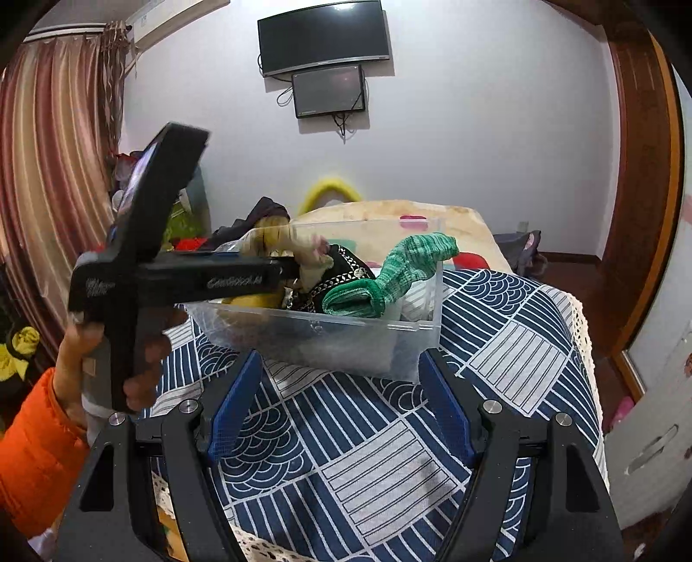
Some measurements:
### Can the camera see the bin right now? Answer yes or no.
yes

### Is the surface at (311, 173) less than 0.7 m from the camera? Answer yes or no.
no

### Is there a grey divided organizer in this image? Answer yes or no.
no

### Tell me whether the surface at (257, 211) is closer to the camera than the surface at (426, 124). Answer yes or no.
yes

